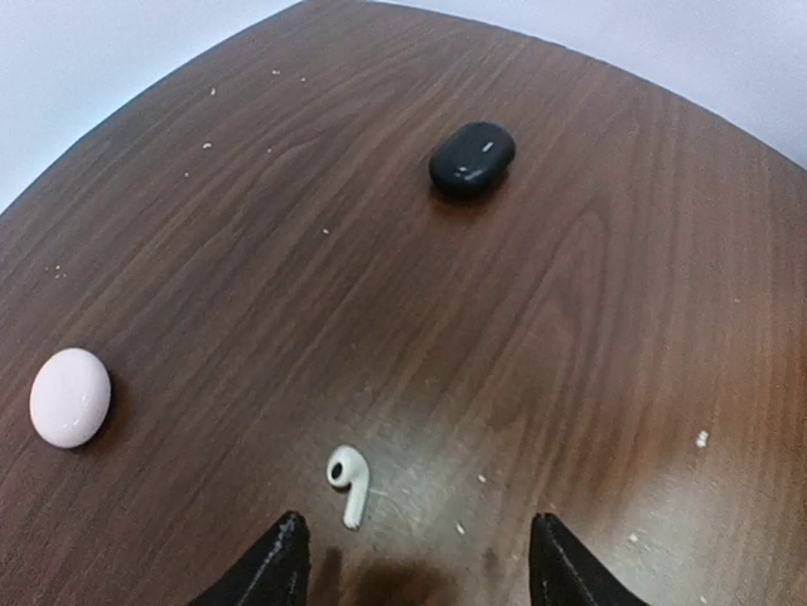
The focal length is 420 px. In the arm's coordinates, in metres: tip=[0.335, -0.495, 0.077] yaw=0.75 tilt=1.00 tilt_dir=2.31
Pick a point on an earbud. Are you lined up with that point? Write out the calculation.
Earbud: pixel (348, 470)
Spot straight below the gripper: (415, 545)
Gap right in the image ~ -0.026 m
Gap up in the image ~ 0.029 m
Image right, in the arm's axes = (cos(yaw), sin(yaw)) = (cos(0.75), sin(0.75)) = (0.732, 0.682)
Image up, in the arm's axes = (-sin(yaw), cos(yaw)) = (-0.682, 0.732)
Move = gap right * image right + gap up * image up = -0.026 * (0.732, 0.682) + 0.029 * (-0.682, 0.732) = (-0.039, 0.003) m
Goal = tip + move = (0.335, -0.495) + (-0.039, 0.003) = (0.296, -0.492) m
Distance to move = sqrt((-0.039)**2 + 0.003**2) = 0.039 m
Lined up (within 0.02 m)? 0.039 >= 0.02, so no
